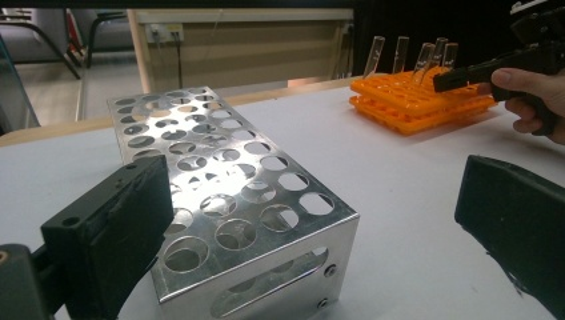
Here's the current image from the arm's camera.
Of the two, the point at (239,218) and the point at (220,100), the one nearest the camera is the point at (239,218).
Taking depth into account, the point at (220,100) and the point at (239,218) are 17.3 cm apart.
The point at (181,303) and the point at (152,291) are 9.3 cm apart.
